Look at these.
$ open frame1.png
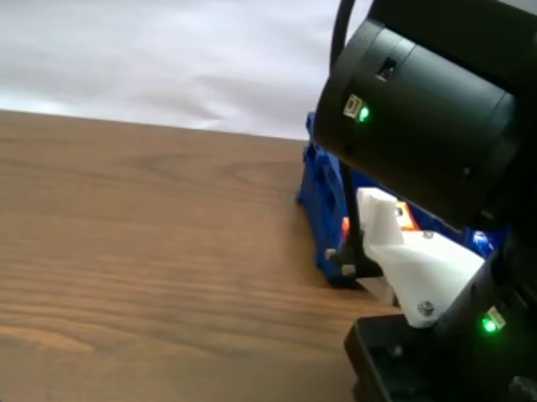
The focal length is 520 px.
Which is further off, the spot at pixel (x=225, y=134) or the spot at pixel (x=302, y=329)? The spot at pixel (x=225, y=134)
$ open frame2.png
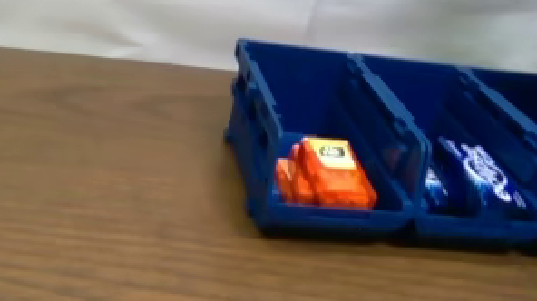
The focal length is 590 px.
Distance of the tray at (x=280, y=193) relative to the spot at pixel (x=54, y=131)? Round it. Around 19 centimetres
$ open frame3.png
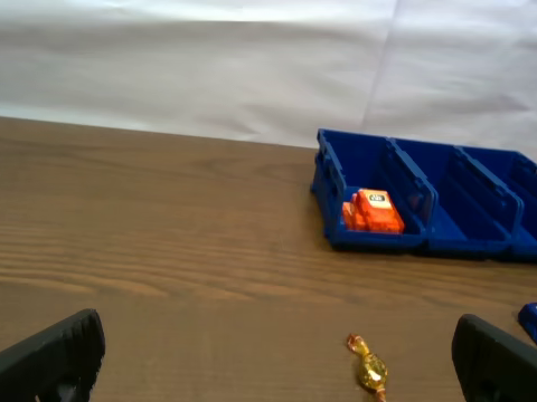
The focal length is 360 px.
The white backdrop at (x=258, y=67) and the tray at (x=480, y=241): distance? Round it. Around 38 centimetres
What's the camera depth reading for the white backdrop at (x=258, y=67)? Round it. Around 54 centimetres
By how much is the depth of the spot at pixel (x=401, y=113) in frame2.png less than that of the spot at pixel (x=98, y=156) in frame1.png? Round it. 9 centimetres
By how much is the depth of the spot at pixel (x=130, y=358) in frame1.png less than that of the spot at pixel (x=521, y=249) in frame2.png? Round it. 16 centimetres
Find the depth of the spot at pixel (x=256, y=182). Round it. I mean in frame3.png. Around 50 centimetres
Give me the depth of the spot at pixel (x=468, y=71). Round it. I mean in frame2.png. Around 52 centimetres
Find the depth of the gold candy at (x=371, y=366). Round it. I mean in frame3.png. Around 27 centimetres
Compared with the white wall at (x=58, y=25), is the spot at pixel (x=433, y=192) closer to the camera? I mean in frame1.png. Yes
